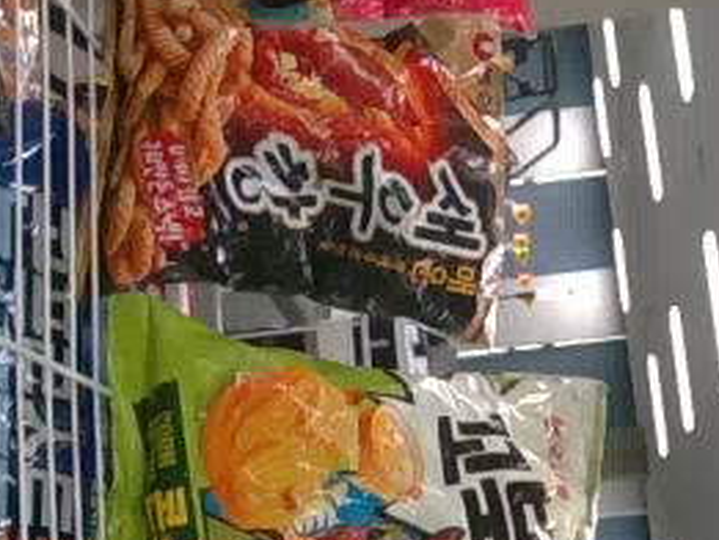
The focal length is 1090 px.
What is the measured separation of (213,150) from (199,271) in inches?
2.13

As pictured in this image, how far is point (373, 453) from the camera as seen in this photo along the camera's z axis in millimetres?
468

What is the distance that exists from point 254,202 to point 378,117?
0.07 meters

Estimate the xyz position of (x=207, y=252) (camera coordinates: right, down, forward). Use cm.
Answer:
(-6.7, -0.7, 49.6)

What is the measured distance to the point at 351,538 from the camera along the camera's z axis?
456 millimetres

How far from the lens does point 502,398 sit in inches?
20.21

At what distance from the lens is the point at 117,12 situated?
529 mm

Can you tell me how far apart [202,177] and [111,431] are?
118 millimetres

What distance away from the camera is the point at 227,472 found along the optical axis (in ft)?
1.48

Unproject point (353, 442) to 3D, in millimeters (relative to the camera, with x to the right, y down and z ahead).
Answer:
(-2, 75, 467)

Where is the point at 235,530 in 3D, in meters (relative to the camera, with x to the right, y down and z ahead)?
(-0.051, 0.107, 0.443)

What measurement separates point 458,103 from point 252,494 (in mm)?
219

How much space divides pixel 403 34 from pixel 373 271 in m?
0.13

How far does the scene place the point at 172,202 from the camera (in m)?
0.49

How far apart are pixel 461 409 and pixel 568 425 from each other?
0.202 ft

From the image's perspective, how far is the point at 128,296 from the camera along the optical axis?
49.4 cm

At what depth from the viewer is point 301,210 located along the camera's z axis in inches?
20.05

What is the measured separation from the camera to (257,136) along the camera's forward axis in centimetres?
50.3
